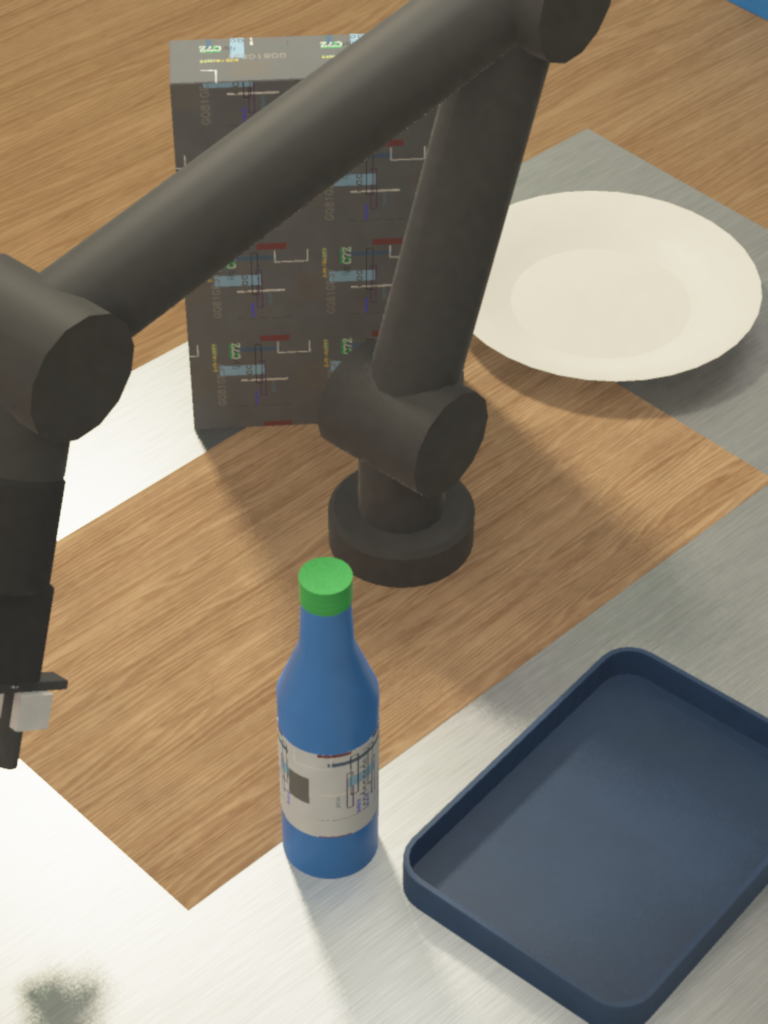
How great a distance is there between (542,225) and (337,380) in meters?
0.419

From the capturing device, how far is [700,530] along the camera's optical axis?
158.1 centimetres

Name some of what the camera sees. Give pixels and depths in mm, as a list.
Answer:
- bottle (328,732): 1259 mm

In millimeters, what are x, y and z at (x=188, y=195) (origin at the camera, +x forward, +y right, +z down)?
(1245, -111, -179)

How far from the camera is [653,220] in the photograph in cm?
183.3

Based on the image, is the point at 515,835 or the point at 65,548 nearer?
the point at 515,835

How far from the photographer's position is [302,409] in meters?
1.655

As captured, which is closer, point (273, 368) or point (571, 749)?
point (571, 749)

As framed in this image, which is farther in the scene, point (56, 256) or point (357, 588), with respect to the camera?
point (56, 256)

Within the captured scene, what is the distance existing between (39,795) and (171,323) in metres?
1.745

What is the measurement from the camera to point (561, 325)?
1750 millimetres

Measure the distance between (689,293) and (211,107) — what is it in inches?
19.16

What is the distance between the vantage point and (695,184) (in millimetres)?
3341

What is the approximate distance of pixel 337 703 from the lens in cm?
125.1

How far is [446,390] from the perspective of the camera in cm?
145.6

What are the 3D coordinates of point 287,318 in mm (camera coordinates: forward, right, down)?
(1595, -70, -140)

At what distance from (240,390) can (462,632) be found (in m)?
0.270

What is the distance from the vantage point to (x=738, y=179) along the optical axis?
10.996ft
